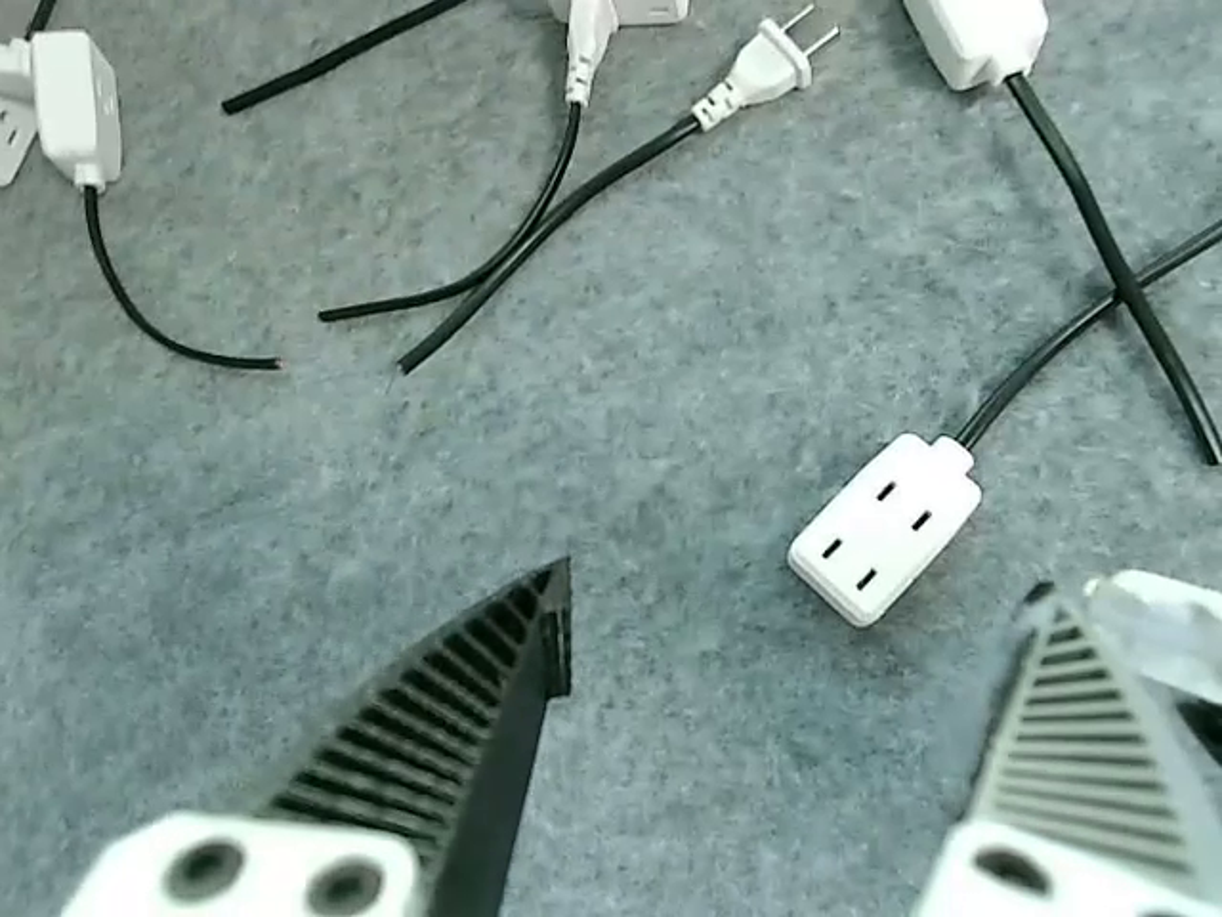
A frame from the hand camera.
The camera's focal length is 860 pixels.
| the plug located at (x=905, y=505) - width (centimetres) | 2.9 |
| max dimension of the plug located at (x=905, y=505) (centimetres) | 5.6 |
